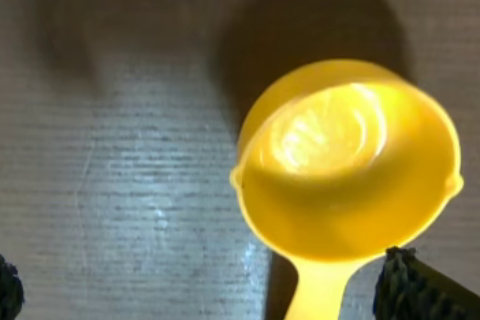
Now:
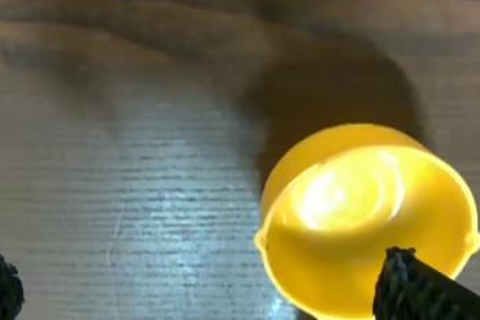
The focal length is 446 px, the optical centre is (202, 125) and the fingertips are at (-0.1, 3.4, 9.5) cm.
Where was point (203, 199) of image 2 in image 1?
[177, 138]
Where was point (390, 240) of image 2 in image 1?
[370, 184]
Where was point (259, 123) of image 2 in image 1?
[238, 59]
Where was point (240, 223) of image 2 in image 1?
[215, 165]
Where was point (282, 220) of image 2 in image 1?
[259, 160]
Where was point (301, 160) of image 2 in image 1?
[281, 98]
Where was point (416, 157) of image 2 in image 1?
[402, 96]
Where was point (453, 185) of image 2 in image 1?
[439, 126]
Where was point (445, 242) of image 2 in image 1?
[424, 186]
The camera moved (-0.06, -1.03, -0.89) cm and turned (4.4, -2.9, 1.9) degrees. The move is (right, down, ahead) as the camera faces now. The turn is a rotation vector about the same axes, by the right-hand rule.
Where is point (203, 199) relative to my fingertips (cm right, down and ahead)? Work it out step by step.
Same point in image 1: (177, 138)
Lens distortion: small
Corrected for the turn = (177, 138) rotated by (-4.4, 2.9, -1.9) degrees = (201, 173)
Disparity in y = 173 - 199 = -26 px
Pixels from centre = 173 - 125 = 48 px
Depth = (focal length * move down - pixels from centre * move ahead) / disparity = (446 * (-1.03) - 48 * (-0.89)) / (-26) = (-459.38 - (-42.72)) / (-26) = -416.66 / (-26) = 16.0 cm
Right of the camera = (x - centre x) * depth / focal length = (203 - 202) * 16.0 / 446 = 0.0 cm
Down from the camera = (y - centre y) * depth / focal length = (199 - 125) * 16.0 / 446 = 2.7 cm
Offset = (right, down, depth) - fingertips = (0.0, 2.7, 16.0) - (-0.1, 3.4, 9.5) = (0.1, -0.7, 6.5) cm
Would closing now pinch that exact spot? no
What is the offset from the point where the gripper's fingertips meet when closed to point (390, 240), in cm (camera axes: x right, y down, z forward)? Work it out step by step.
Same point in image 1: (370, 184)
Lens distortion: small
Corrected for the turn = (370, 184) rotated by (-4.4, 2.9, -1.9) degrees = (401, 215)
Disparity in y = 215 - 240 = -25 px
Pixels from centre = 215 - 125 = 90 px
Depth = (focal length * move down - pixels from centre * move ahead) / disparity = (446 * (-1.03) - 90 * (-0.89)) / (-25) = (-459.38 - (-80.1)) / (-25) = -379.28 / (-25) = 15.2 cm
Right of the camera = (x - centre x) * depth / focal length = (390 - 202) * 15.2 / 446 = 6.4 cm
Down from the camera = (y - centre y) * depth / focal length = (240 - 125) * 15.2 / 446 = 3.9 cm
Offset = (right, down, depth) - fingertips = (6.4, 3.9, 15.2) - (-0.1, 3.4, 9.5) = (6.5, 0.5, 5.7) cm
Would closing now pinch that exact spot? no
